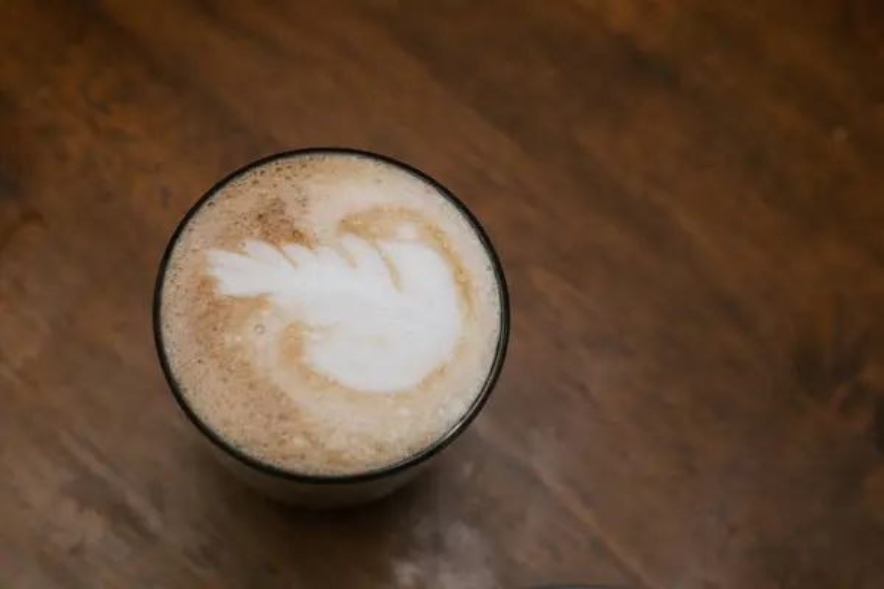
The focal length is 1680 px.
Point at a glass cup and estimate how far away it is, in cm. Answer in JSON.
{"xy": [330, 483], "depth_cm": 39.3}
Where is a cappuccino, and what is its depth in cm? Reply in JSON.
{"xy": [329, 314], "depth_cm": 40.5}
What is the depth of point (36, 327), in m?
0.459
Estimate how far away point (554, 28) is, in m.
0.511
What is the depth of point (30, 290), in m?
0.463
